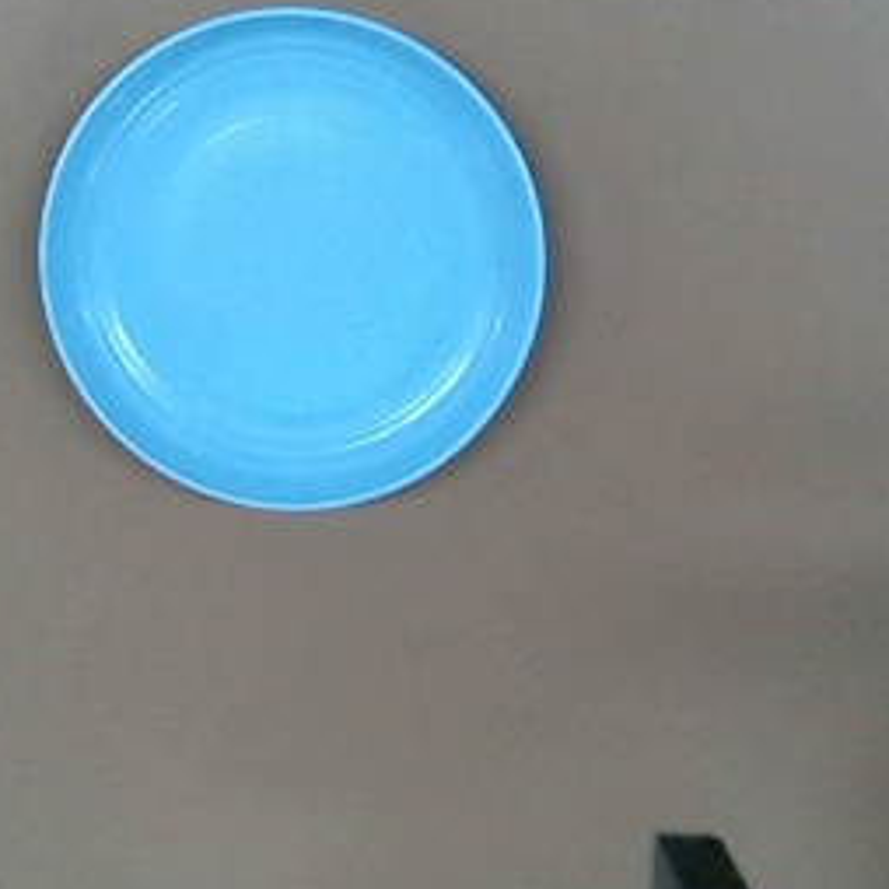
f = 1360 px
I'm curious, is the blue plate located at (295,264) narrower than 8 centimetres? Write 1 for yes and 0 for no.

0

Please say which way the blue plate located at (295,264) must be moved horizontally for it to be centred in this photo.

right

